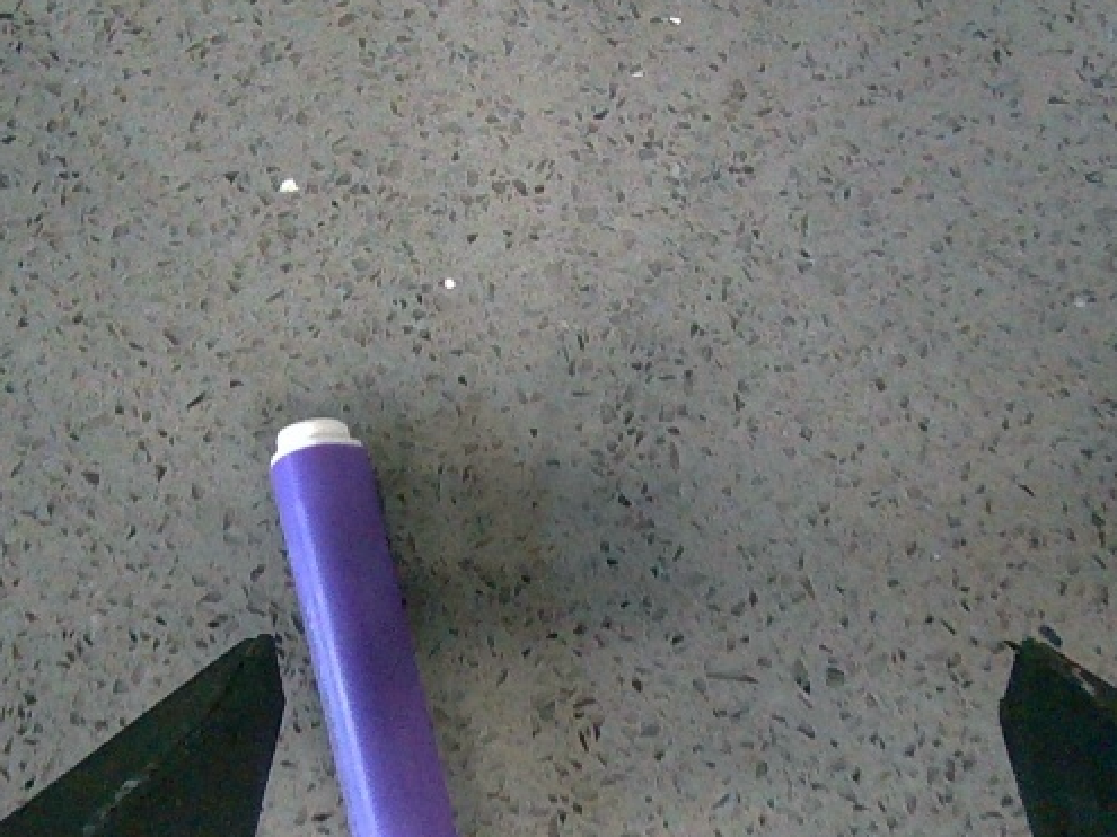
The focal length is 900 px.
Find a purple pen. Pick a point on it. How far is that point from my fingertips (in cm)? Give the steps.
Where the fingertips would meet: pixel (633, 676), depth ≈ 10.2 cm
Purple pen: pixel (362, 644), depth ≈ 13.8 cm
Forward = object depth − fingertip depth = 13.8 − 10.2 = 3.6 cm
Right of the fingertips ≈ -3.8 cm
Down from the fingertips ≈ 0.3 cm
Distance = √(forward² + right² + down²) = √(3.6² + (-3.8)² + 0.3²) = 5.2 cm
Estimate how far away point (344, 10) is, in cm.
17.7
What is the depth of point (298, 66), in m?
0.174
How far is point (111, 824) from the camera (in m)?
0.069
